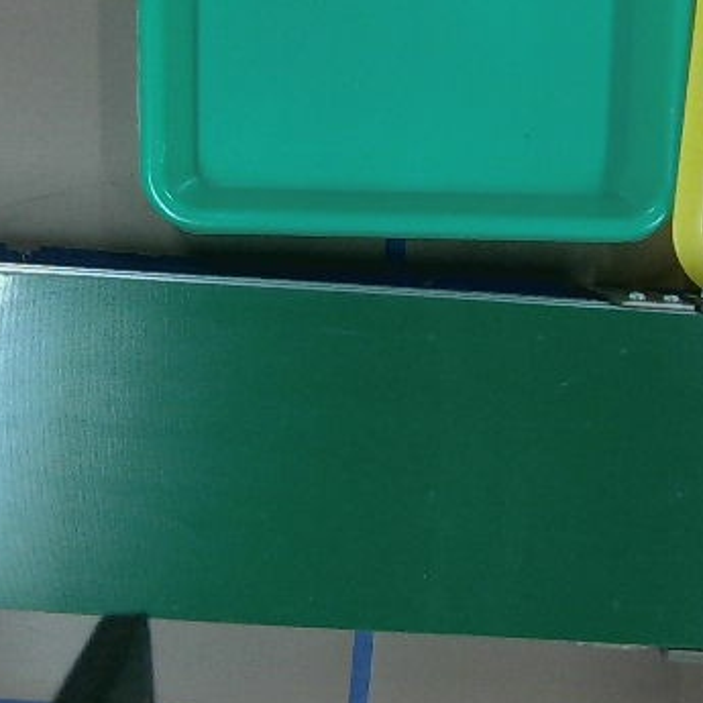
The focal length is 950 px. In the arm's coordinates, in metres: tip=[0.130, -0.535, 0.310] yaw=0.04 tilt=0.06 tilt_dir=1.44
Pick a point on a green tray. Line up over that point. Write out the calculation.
Green tray: pixel (420, 3)
Where the gripper would land: (387, 390)
Error right in the image ≈ 0.020 m
Error up in the image ≈ 0.176 m
Image right, in the arm's axes = (cos(yaw), sin(yaw)) = (cos(0.04), sin(0.04)) = (0.999, 0.040)
Image up, in the arm's axes = (-sin(yaw), cos(yaw)) = (-0.040, 0.999)
Move = error right × image right + error up × image up = 0.020 × (0.999, 0.040) + 0.176 × (-0.040, 0.999) = (0.013, 0.177) m
Target = tip + move = (0.130, -0.535) + (0.013, 0.177) = (0.143, -0.358) m
Distance to move = √(0.013² + 0.177²) = 0.177 m
Lined up before the move (within 0.02 m)? 0.177 ≥ 0.02, so no
